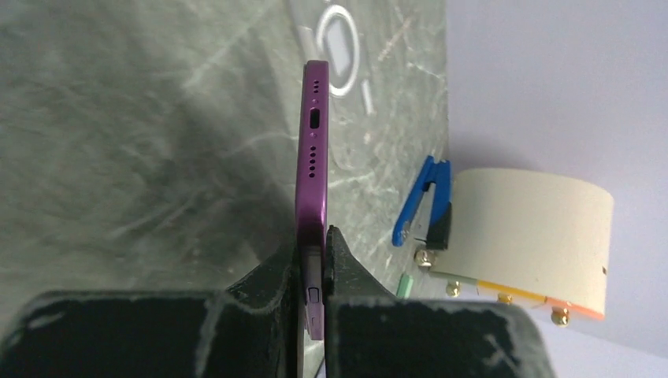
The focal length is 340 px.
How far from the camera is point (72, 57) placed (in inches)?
3.79

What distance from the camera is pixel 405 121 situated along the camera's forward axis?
37.0 centimetres

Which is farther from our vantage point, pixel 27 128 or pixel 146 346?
pixel 27 128

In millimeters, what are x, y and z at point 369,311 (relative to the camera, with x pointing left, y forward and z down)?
(-4, 33, 12)

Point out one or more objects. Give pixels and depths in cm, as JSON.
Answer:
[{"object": "phone", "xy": [311, 157], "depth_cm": 9.9}]

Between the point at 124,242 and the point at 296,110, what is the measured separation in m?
0.111

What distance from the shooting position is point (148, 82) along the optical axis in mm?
116

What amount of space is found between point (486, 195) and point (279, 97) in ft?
1.320

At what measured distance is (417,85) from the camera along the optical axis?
1.265 feet

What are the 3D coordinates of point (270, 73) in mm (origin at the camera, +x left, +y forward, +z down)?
(31, 170, -59)

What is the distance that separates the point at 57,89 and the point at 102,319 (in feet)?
0.303

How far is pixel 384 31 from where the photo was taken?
28.2 centimetres

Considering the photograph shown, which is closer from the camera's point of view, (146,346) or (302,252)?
(146,346)

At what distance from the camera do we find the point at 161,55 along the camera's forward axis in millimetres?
119

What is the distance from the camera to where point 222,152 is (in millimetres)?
151

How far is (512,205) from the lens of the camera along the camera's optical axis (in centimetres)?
46.5

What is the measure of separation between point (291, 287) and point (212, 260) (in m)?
0.090

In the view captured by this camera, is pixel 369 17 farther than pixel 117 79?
Yes
